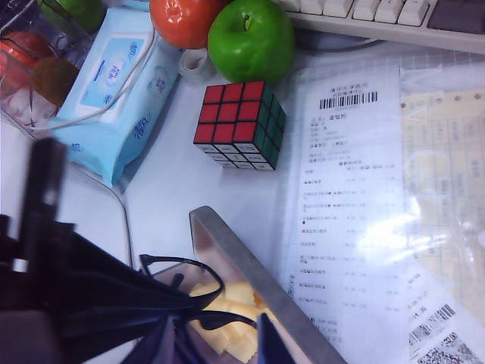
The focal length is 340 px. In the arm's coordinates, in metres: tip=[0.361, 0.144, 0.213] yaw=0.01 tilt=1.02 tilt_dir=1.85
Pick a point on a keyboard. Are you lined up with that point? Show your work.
Keyboard: at (449, 24)
Going straight down, the gripper lands at: (335, 329)
Offset right in the image ≈ 0.108 m
Offset up in the image ≈ 0.210 m
Image right, in the arm's axes = (cos(yaw), sin(yaw)) = (cos(0.01), sin(0.01)) = (1.000, 0.010)
Image up, in the arm's axes = (-sin(yaw), cos(yaw)) = (-0.010, 1.000)
Move = offset right × image right + offset up × image up = 0.108 × (1.000, 0.010) + 0.210 × (-0.010, 1.000) = (0.106, 0.211) m
Target = tip + move = (0.361, 0.144) + (0.106, 0.211) = (0.467, 0.355) m
Length of the move = √(0.106² + 0.211²) = 0.236 m
Lined up (within 0.02 m)? 0.236 ≥ 0.02, so no
